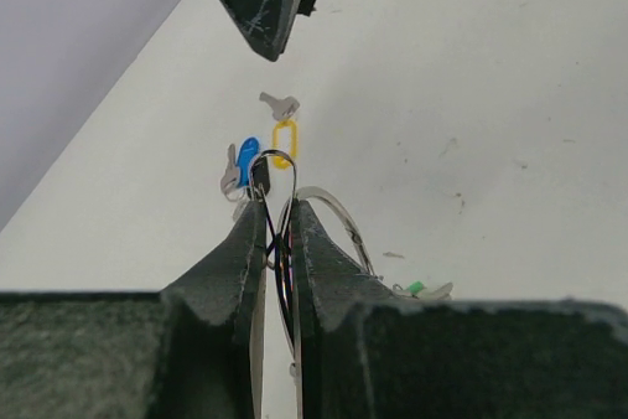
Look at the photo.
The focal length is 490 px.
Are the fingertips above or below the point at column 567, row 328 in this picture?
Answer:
above
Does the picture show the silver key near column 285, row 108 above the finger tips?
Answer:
yes
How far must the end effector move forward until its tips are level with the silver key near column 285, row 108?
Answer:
230 millimetres
